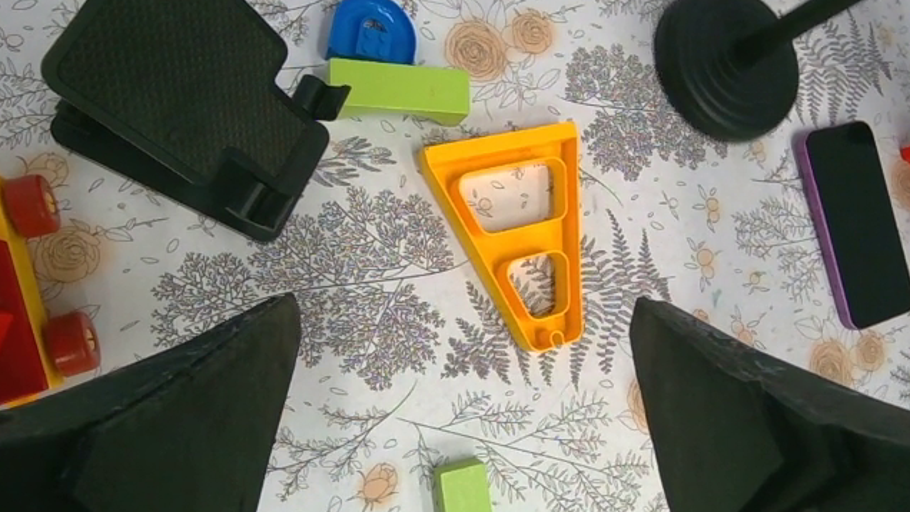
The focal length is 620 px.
[INFO] remaining stroke from the gripper tips to the black stand seen at [723, 40]: 11 inches
[INFO] L/R offset from the jaws to the black holder seen at [166, 57]: 4 inches left
[INFO] L/R offset from the jaws to the black stand seen at [723, 40]: 7 inches right
[INFO] nearest to tool tip (the green block seen at [394, 87] vs the phone seen at [836, 150]): the green block
[INFO] gripper advance to level with the black holder seen at [166, 57]: 4 inches
